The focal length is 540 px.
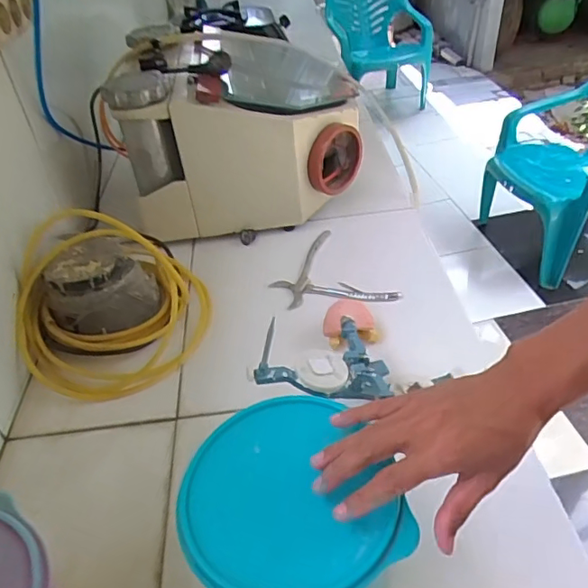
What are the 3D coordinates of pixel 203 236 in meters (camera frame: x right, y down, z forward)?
(-0.153, -0.097, 0.910)

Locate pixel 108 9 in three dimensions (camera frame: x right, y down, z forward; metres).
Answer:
(-0.554, -0.850, 1.610)

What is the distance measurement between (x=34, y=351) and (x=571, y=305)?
5.801 feet

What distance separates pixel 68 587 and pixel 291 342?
354 millimetres

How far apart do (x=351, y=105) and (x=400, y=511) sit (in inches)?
27.28

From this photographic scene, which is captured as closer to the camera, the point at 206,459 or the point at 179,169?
the point at 206,459

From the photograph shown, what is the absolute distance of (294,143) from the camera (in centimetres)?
82.4

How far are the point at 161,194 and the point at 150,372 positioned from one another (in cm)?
30.7

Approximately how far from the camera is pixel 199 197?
0.873 m

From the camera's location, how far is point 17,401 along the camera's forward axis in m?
0.673

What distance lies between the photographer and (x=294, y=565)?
36.8cm

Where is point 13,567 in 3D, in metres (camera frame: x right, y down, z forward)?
(-0.197, 0.193, 0.379)

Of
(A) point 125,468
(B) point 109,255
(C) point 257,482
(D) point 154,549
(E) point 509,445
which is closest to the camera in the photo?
(E) point 509,445

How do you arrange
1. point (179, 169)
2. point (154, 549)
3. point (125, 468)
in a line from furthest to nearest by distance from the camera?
point (179, 169)
point (125, 468)
point (154, 549)

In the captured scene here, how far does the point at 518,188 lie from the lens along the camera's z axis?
5.994 feet

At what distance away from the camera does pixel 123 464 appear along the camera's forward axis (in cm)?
60.5

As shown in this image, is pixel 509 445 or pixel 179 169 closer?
pixel 509 445

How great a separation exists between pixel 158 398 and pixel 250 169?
38.7 centimetres

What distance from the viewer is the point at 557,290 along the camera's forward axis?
193.0cm

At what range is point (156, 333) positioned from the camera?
0.724 metres

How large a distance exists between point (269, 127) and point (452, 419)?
567 mm

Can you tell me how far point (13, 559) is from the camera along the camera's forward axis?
384 millimetres

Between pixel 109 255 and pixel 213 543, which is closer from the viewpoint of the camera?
pixel 213 543
